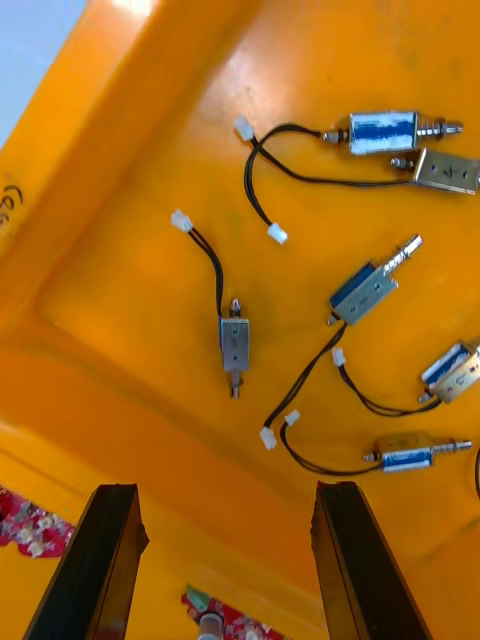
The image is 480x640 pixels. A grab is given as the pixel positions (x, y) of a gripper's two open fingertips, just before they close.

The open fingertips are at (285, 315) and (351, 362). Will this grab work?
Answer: No

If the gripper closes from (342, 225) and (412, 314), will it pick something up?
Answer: Yes

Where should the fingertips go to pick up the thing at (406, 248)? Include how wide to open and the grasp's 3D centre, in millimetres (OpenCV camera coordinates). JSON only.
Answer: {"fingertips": [[333, 262], [391, 305]], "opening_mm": 39, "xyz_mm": [66, -13, 195]}

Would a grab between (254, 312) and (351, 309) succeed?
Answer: No

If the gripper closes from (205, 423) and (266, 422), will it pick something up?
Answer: No

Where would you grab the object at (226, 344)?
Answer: [[202, 349], [268, 348]]

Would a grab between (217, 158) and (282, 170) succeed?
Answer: Yes

